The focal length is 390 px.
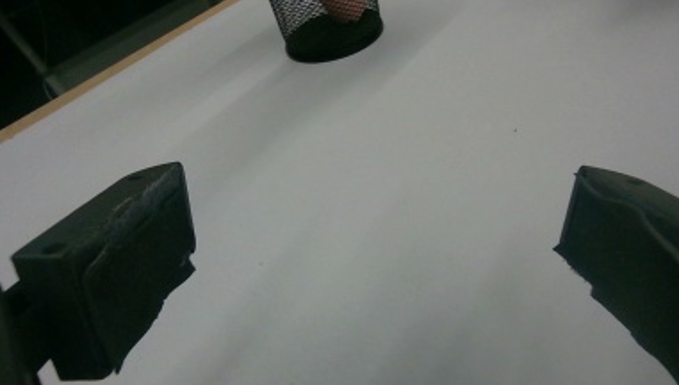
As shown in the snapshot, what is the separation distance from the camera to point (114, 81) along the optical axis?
0.383 metres

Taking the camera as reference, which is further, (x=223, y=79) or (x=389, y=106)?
(x=223, y=79)

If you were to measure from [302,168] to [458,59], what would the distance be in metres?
0.131

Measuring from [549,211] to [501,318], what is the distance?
5.3 centimetres

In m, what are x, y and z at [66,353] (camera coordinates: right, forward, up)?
(-0.043, 0.062, -0.026)

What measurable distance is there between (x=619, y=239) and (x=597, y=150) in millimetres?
124

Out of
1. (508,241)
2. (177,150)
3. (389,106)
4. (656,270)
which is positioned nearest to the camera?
(656,270)

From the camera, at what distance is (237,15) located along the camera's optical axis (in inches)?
17.31

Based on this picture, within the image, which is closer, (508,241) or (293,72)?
(508,241)

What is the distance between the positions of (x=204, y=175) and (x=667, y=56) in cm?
27.1

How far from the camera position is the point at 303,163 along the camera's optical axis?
21.9 cm

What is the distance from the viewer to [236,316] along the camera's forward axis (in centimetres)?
16.0

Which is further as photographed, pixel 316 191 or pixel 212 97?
pixel 212 97

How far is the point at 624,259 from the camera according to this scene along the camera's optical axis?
70 millimetres

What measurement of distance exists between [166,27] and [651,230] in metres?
1.901

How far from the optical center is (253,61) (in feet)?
1.092

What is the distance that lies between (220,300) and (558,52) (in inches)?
9.36

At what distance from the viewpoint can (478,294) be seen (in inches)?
5.50

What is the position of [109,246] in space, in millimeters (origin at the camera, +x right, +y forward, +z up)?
(-39, 65, -9)

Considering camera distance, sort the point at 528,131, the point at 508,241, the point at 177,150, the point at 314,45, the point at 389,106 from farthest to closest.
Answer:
the point at 314,45 > the point at 177,150 > the point at 389,106 > the point at 528,131 > the point at 508,241

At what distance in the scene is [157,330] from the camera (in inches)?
6.47

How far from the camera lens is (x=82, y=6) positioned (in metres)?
1.651

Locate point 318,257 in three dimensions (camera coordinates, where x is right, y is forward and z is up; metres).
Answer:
(-0.009, 0.170, -0.029)
